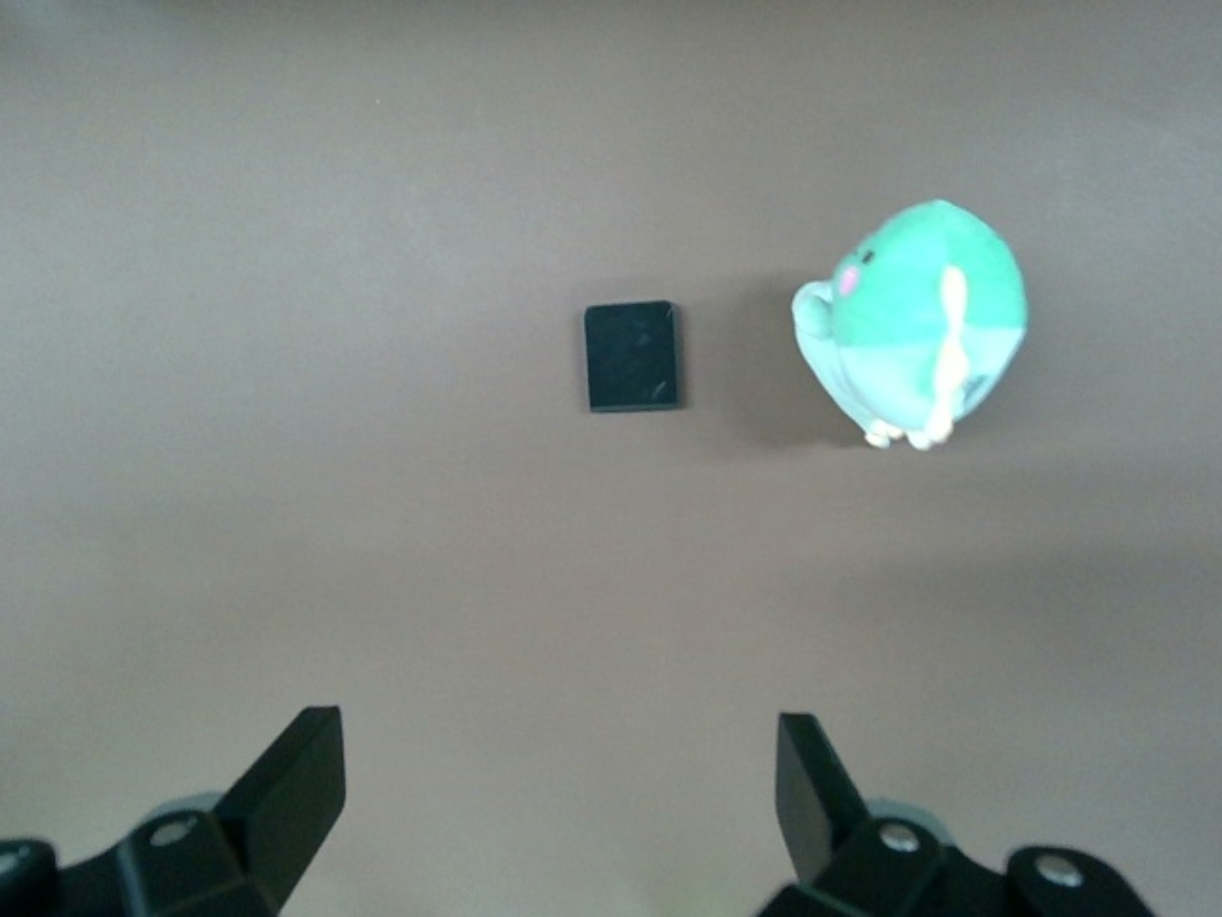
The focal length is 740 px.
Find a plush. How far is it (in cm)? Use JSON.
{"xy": [913, 329], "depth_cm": 39.2}
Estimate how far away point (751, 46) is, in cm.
53.7
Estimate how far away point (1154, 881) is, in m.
0.61
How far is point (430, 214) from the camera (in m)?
0.59
